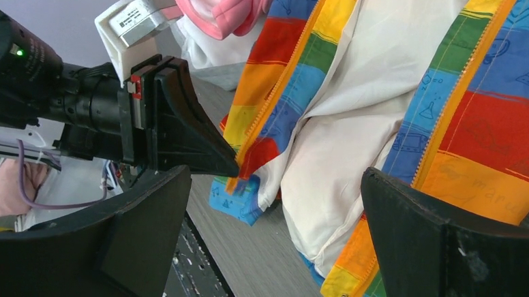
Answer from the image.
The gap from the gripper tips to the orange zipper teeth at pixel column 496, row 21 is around 8.6 inches.
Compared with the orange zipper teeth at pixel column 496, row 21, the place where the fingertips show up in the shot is lower.
